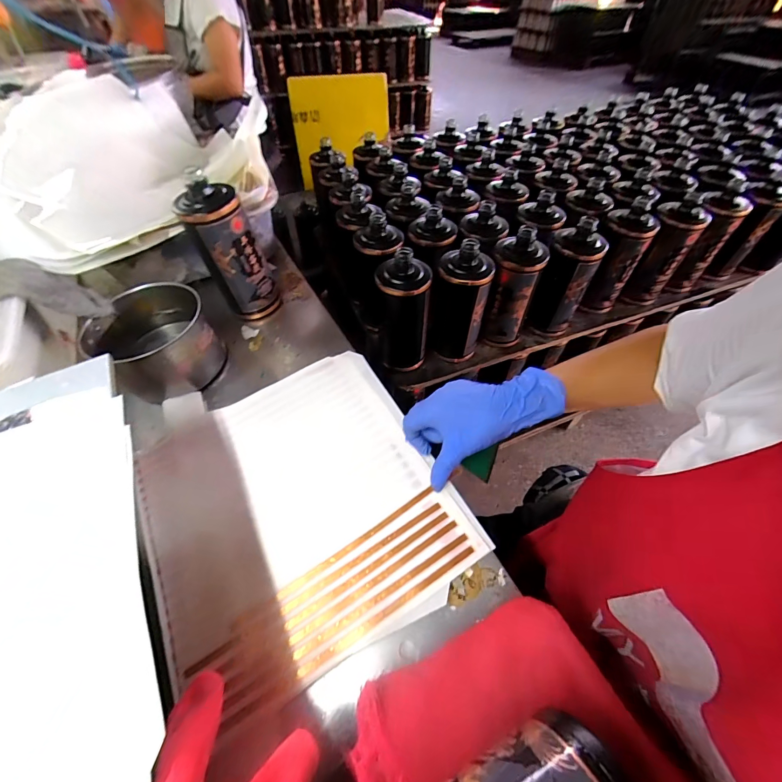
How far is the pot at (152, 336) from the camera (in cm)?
46.4
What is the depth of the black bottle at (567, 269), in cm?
60.0
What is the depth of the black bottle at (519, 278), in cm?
58.2
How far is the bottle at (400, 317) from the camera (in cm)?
54.5
